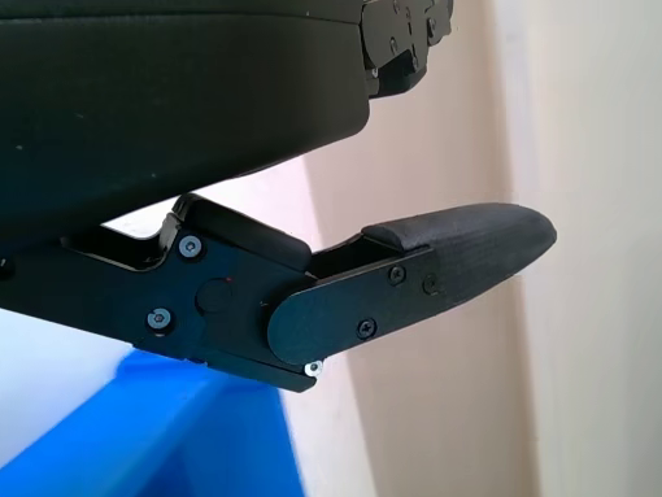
Point column 604, row 158 is at a depth of 56.2 cm.
The distance separating point column 467, row 179 and point column 490, row 47 is roughly 14.7 cm.
Taking depth into account, point column 579, row 110 and point column 467, row 169 are 13.2 cm apart.
Along the camera's viewing axis, point column 490, row 47 is 54.8 cm out.
The range from the camera to point column 467, row 179 is 60.2 cm.
